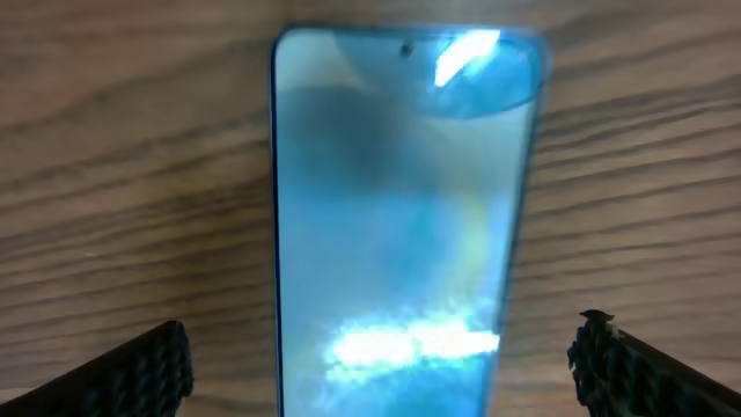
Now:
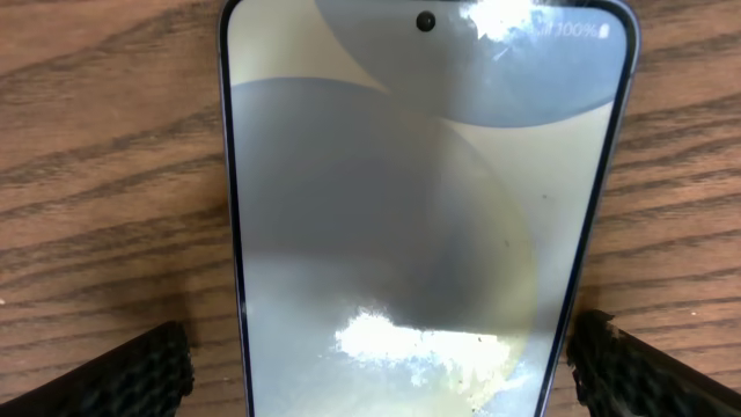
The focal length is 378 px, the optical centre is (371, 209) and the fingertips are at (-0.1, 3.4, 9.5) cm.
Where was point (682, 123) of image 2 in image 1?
[585, 117]
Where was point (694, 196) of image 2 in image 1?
[595, 170]
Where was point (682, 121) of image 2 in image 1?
[585, 116]
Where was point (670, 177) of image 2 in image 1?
[580, 156]
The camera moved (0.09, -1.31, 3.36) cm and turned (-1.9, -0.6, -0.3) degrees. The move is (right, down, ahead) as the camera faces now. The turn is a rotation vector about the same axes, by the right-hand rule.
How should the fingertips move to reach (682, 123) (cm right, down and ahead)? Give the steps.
Same point in image 1: (585, 117)
Lens distortion: small
Corrected for the turn = (585, 117) rotated by (1.9, 0.6, 0.3) degrees = (593, 104)
Disparity in x = 593 - 682 = -89 px
Pixels from centre = 593 - 371 = 222 px
Depth = (focal length · move right - pixels from centre · move ahead) / disparity = (378 · 0.09 - 222 · 3.36) / (-89) = (34.02 - 745.92) / (-89) = -711.9 / (-89) = 8.0 cm
Right of the camera = (x - centre x) · depth / focal length = (682 - 371) · 8.0 / 378 = 6.6 cm
Down from the camera = (y - centre y) · depth / focal length = (123 - 209) · 8.0 / 378 = -1.8 cm
From the fingertips = (right, down, depth) - fingertips = (6.6, -1.8, 8.0) - (-0.1, 3.4, 9.5) = (6.7, -5.2, -1.5) cm
If I closed now, would that point be between the fingertips? no
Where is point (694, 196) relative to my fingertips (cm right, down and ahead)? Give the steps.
Same point in image 1: (595, 170)
Lens distortion: small
Corrected for the turn = (595, 170) rotated by (1.9, 0.6, 0.3) degrees = (602, 158)
Disparity in x = 602 - 694 = -92 px
Pixels from centre = 602 - 371 = 231 px
Depth = (focal length · move right - pixels from centre · move ahead) / disparity = (378 · 0.09 - 231 · 3.36) / (-92) = (34.02 - 776.16) / (-92) = -742.14 / (-92) = 8.1 cm
Right of the camera = (x - centre x) · depth / focal length = (694 - 371) · 8.1 / 378 = 6.9 cm
Down from the camera = (y - centre y) · depth / focal length = (196 - 209) · 8.1 / 378 = -0.3 cm
From the fingertips = (right, down, depth) - fingertips = (6.9, -0.3, 8.1) - (-0.1, 3.4, 9.5) = (7.0, -3.7, -1.4) cm
If I closed now, would that point be between the fingertips? no
